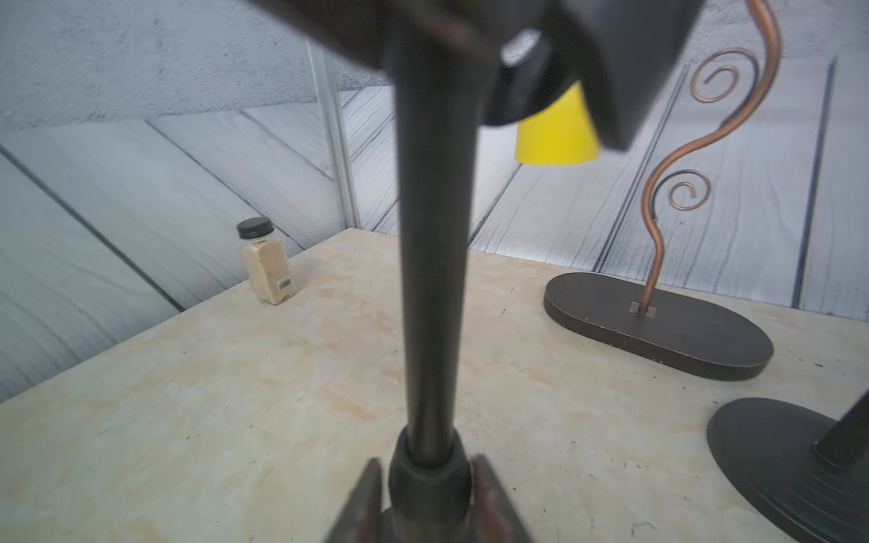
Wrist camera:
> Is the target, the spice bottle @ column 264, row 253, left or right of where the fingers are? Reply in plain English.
Left, that's it.
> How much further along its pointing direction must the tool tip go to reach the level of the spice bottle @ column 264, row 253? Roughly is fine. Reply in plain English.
It's 308 millimetres.
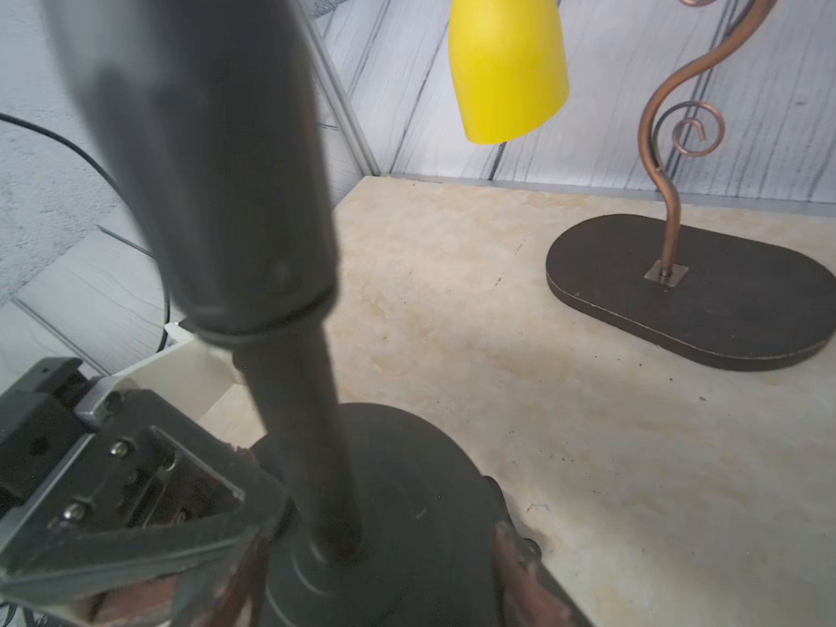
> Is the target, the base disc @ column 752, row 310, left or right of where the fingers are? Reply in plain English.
Right, that's it.
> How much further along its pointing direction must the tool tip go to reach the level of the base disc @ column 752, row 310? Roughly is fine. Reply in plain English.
It's 198 millimetres.
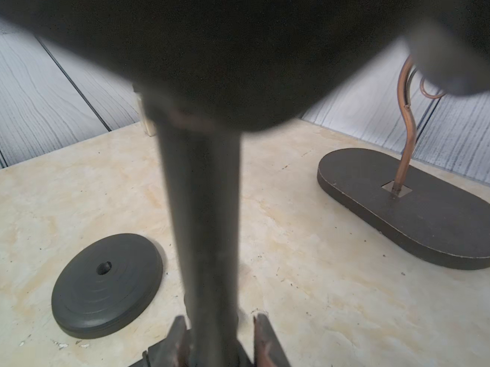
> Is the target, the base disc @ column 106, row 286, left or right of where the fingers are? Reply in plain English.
Left, that's it.
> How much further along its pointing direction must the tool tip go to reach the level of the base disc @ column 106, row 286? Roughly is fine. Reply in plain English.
It's 115 millimetres.
